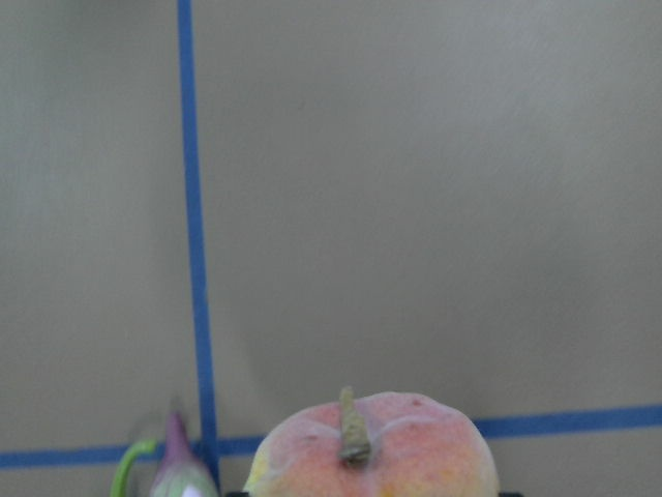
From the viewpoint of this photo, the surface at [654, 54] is 24.3 cm away.
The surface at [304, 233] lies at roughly 27.3 cm from the camera.
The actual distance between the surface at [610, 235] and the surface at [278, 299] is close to 17.6 cm.
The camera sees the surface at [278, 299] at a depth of 27.1 cm.
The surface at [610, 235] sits 23.6 cm from the camera.
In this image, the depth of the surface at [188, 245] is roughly 28.9 cm.
